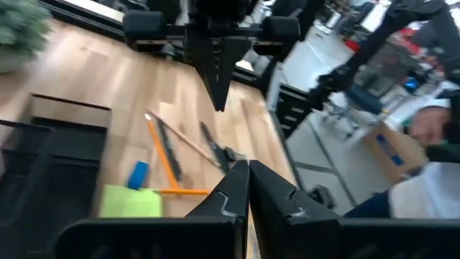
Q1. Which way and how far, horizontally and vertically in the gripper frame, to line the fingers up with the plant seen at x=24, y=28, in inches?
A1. 12.4 in left, then 3.2 in up

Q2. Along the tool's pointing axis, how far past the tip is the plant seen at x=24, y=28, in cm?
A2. 27.4 cm

